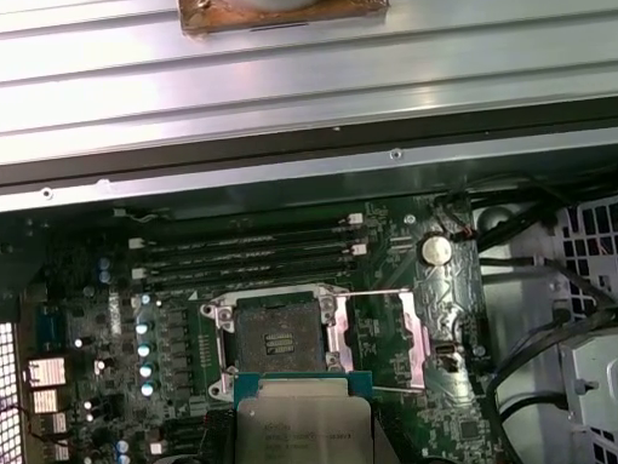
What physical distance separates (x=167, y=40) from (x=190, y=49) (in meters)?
0.019

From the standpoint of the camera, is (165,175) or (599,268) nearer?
(165,175)

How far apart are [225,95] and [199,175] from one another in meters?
0.192

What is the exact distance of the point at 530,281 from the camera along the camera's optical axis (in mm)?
355

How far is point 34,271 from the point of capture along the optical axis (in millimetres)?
276

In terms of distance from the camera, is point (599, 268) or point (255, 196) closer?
point (255, 196)

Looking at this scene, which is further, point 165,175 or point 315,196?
point 315,196

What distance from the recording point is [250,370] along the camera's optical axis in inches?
12.61

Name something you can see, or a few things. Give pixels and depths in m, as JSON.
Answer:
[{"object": "thin silvery cpu cover", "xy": [389, 336], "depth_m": 0.331}]

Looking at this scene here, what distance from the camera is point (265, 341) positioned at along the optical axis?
32.4 centimetres

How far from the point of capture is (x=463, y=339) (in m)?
0.333

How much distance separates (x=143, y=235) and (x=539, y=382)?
0.297m

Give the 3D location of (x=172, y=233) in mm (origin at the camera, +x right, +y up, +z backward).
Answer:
(-95, -1, -328)

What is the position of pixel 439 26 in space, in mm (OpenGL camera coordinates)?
(98, 155, -372)

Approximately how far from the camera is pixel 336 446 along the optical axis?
0.151 m

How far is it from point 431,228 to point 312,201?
0.279 ft

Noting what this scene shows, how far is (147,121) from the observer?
1.152 ft

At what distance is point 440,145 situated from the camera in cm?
19.0
